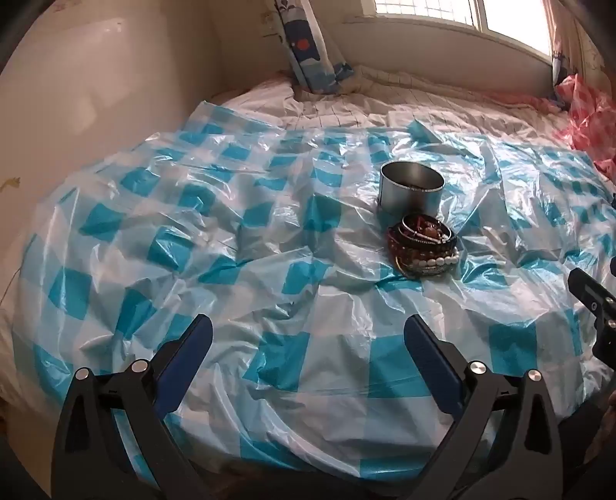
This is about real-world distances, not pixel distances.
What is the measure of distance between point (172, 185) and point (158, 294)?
18.3 centimetres

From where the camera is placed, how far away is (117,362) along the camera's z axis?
16.7 centimetres

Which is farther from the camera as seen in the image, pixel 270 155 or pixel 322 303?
pixel 270 155

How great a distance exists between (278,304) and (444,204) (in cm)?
28.6

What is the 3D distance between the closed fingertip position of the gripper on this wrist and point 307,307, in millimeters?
90

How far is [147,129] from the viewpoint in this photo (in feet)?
1.952

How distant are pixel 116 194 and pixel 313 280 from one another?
0.309 meters

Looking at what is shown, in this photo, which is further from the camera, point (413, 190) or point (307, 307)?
point (413, 190)

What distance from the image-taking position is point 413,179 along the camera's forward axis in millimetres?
342

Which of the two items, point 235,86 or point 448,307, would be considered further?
point 235,86

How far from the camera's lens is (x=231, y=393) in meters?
0.169

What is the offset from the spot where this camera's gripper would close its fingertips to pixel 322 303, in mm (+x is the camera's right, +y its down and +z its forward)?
(15, 14, 87)

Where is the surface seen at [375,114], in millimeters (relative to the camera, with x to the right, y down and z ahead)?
(227, -444, 657)

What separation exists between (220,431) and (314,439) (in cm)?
7.6

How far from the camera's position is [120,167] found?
0.291m

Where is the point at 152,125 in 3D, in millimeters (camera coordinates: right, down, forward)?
(-533, -436, 612)

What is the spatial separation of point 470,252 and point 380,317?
0.504 feet

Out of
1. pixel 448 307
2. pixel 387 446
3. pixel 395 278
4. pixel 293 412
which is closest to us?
pixel 387 446

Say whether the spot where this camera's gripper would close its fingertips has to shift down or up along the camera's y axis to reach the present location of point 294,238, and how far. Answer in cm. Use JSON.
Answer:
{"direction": "up", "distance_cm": 5.1}

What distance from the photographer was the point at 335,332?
194mm

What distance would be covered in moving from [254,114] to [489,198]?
637 millimetres

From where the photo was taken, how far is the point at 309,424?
14.5 centimetres

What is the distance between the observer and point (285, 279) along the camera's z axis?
26.1cm

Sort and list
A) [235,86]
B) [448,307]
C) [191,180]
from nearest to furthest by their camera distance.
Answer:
[448,307] → [191,180] → [235,86]

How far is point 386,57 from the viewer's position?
0.783m

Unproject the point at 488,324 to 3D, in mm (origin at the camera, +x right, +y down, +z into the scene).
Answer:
(161, 65, 156)

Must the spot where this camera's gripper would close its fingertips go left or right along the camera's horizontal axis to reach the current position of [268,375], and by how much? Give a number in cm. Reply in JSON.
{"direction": "left", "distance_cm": 3.2}
